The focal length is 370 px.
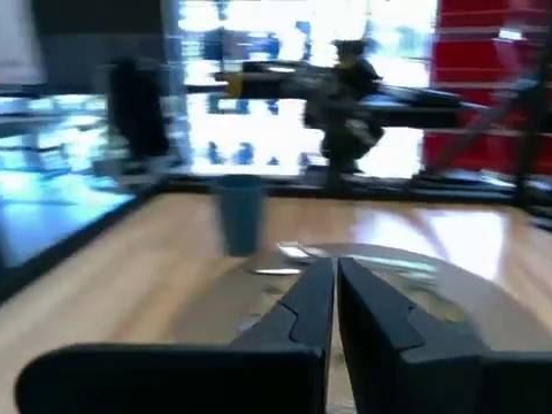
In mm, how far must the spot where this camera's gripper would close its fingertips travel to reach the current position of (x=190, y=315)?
311

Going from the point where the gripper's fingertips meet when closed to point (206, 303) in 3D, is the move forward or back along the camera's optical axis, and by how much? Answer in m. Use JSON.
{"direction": "forward", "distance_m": 0.298}

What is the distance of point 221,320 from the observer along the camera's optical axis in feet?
1.241

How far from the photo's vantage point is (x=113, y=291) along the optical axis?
1.423ft

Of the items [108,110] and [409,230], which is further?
[108,110]

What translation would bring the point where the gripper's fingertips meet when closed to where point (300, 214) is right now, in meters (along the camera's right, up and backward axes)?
(0.025, 0.008, -0.522)

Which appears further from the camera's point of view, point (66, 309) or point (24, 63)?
point (24, 63)

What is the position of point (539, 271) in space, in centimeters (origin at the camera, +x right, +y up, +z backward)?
(32.7, -8.0, -43.5)

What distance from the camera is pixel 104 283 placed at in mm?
450

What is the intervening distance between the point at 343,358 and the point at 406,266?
190 mm

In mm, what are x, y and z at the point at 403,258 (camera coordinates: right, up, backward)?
(168, -68, -481)

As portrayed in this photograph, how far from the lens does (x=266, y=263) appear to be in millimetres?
479

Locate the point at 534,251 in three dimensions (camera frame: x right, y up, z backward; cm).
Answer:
(35.2, -6.0, -48.1)

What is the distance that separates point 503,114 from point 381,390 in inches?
27.14

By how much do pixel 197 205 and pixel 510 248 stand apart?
50.9cm

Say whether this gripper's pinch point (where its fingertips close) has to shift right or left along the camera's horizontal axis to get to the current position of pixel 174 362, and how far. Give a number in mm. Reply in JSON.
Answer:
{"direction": "left", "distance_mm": 27}

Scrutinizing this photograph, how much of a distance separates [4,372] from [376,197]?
0.576 m

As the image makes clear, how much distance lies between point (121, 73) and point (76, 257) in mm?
2438

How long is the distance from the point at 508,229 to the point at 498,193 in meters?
0.132

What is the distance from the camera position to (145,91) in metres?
2.651

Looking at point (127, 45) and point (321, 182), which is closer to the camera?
point (321, 182)

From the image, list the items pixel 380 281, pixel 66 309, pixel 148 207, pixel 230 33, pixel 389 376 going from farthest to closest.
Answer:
pixel 230 33 > pixel 148 207 > pixel 66 309 > pixel 380 281 > pixel 389 376

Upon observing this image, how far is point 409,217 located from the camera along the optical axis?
1.982 feet

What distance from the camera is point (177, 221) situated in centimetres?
62.0

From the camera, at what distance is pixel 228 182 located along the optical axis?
1.749ft

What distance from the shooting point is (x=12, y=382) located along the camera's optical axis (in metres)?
0.315

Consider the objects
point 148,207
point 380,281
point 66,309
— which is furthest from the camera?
point 148,207
